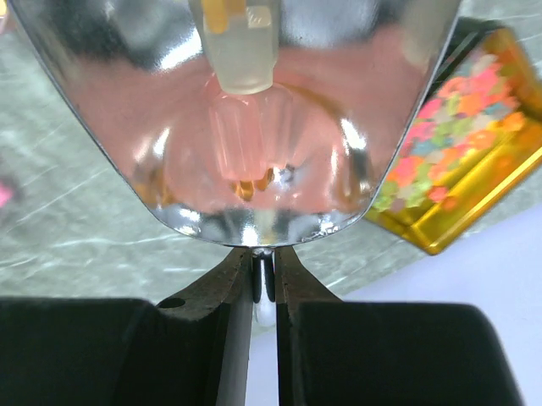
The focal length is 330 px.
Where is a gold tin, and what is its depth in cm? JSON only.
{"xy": [461, 161], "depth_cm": 34.9}
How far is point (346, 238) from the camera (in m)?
0.390
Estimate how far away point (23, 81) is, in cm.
21.4
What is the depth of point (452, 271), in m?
0.477
